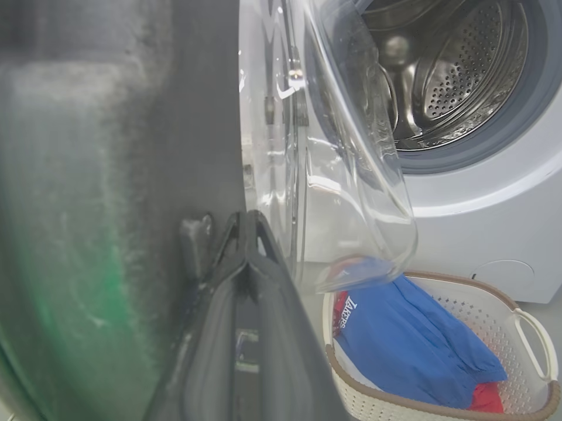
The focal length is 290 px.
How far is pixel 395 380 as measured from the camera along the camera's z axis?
45.9 centimetres

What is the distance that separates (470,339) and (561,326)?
0.305m

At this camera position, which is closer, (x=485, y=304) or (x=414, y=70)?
(x=485, y=304)

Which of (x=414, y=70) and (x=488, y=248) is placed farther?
(x=414, y=70)

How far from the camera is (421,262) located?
62.6 cm

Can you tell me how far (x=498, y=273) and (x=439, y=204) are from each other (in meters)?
0.201

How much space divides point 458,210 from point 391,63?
445 millimetres

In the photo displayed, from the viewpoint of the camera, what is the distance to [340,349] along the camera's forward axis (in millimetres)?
484

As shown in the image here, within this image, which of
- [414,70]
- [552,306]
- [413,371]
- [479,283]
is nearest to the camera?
[413,371]

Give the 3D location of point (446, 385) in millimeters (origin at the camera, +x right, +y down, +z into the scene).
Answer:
(247, 262, 454)

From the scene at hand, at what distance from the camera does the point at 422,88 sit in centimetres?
78.8

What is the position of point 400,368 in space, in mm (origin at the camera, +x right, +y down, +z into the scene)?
(181, 243, 462)

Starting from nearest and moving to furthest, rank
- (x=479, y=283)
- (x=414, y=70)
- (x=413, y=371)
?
(x=413, y=371), (x=479, y=283), (x=414, y=70)

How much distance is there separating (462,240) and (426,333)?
0.196 m

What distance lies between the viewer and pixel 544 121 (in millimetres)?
455

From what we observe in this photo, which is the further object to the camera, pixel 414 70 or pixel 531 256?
pixel 414 70

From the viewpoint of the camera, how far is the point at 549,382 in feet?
1.273

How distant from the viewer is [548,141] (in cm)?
46.7

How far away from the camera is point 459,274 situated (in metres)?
0.625

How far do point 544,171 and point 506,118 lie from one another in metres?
0.108

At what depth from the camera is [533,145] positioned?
0.475 metres

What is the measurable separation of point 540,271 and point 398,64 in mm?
566

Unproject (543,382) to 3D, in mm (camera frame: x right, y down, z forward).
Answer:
(345, 227, 397)
